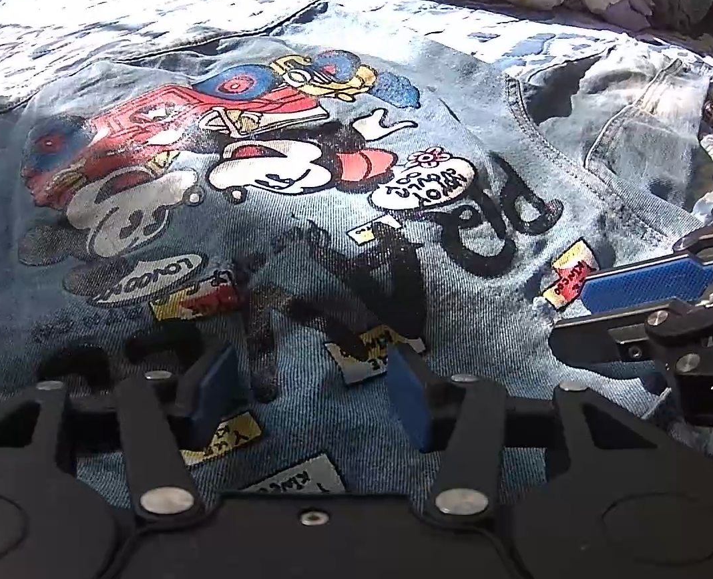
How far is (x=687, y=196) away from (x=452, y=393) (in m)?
0.225

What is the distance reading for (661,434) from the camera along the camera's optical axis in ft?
0.237

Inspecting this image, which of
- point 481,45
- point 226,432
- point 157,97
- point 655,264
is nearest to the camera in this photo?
point 226,432

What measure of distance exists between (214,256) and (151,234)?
3.6 centimetres

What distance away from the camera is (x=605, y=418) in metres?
0.084

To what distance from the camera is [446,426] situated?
0.322ft

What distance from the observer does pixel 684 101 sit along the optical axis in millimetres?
310

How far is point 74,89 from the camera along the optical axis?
27.6cm

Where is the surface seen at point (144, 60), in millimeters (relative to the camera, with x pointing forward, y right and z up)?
(322, -159, 171)

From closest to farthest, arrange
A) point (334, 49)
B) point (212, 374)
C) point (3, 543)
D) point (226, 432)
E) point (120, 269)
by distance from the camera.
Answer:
point (3, 543)
point (212, 374)
point (226, 432)
point (120, 269)
point (334, 49)

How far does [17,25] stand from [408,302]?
25.81 inches

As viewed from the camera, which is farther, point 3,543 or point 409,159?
point 409,159

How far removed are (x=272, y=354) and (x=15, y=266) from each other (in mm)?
124

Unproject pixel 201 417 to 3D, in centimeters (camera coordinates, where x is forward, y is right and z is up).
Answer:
(9.3, -3.0, -2.6)

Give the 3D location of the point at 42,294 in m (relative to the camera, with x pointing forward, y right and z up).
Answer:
(0.166, -0.121, -0.005)

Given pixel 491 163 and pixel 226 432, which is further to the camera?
pixel 491 163

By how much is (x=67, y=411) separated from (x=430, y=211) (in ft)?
0.525

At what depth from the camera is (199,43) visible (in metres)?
0.345

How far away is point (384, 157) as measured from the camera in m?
0.240

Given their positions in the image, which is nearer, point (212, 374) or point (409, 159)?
point (212, 374)

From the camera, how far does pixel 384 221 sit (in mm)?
196

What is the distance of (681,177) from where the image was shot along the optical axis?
0.239 m

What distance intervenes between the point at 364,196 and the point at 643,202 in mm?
143
